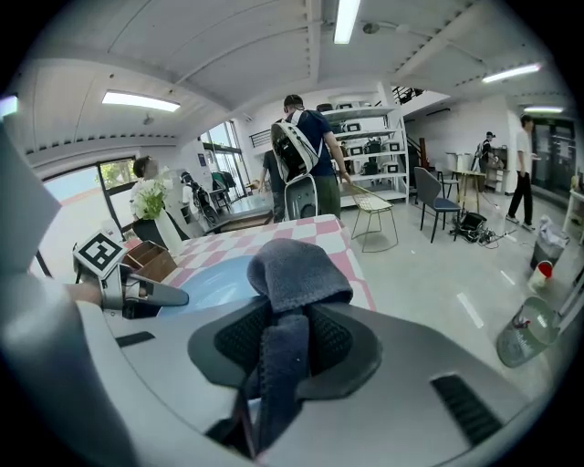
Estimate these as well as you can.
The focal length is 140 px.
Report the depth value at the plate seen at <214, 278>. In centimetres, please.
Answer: Maybe 24 cm.
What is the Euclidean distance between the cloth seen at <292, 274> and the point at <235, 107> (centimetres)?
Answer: approx 385 cm
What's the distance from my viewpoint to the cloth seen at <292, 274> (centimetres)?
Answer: The depth is 9 cm.
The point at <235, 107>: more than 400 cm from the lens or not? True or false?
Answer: false
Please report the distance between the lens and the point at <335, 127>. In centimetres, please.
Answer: The camera is 204 cm from the point at <335, 127>.
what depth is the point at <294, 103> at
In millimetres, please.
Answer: It's about 908 mm away.
